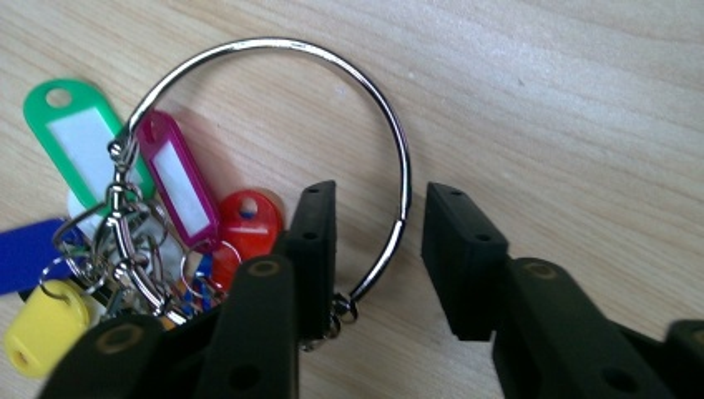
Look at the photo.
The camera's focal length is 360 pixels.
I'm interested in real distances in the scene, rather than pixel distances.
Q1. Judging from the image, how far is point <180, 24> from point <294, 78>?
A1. Roughly 4.1 cm.

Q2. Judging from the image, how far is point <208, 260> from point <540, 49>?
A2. Roughly 12.1 cm.

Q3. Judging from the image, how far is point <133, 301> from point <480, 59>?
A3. Roughly 12.7 cm.

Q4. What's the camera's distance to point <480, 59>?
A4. Depth: 10.9 cm.

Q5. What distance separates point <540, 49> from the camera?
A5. The camera is 10.7 cm from point <540, 49>.

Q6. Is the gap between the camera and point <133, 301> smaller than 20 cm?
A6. Yep.

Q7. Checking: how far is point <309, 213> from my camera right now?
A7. Somewhere near 8.0 cm.

